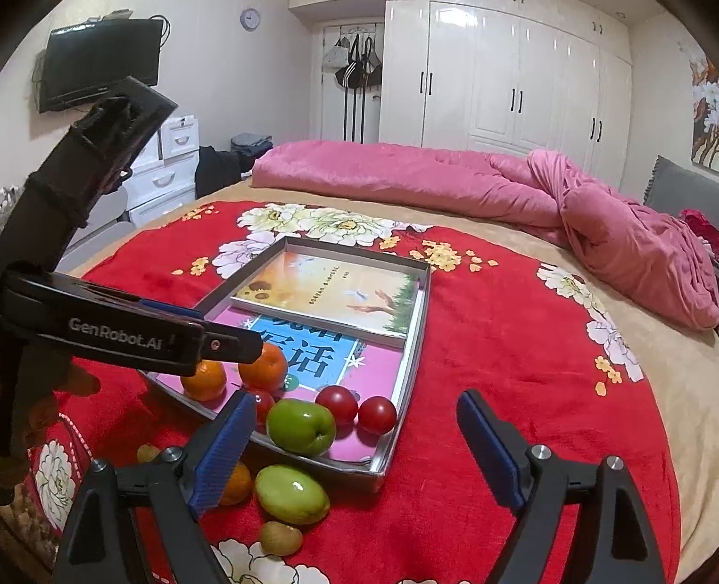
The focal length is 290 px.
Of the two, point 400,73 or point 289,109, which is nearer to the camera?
point 400,73

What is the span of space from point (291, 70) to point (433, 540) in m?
3.476

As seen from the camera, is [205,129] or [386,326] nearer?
[386,326]

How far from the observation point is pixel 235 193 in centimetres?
79.4

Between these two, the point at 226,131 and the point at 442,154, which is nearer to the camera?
the point at 442,154

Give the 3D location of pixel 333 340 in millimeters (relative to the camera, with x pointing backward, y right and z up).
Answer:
(-288, -27, -48)

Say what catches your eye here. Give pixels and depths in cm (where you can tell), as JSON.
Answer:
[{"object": "pink quilt", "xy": [456, 182], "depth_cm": 69.7}, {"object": "wall television", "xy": [103, 60]}]

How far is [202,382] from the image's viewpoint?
0.636 ft

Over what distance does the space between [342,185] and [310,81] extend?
10.111 ft

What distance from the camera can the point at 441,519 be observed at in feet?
0.463

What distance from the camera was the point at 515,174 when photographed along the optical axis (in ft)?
2.988

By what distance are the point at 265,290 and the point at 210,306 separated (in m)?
0.071

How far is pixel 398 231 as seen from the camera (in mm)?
521

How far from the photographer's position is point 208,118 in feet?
5.551

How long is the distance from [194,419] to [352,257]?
30.3 centimetres

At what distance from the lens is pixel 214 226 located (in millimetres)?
516

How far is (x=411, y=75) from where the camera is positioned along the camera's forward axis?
6.653 feet

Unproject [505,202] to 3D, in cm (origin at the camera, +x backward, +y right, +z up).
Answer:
(-65.6, 37.4, 23.6)
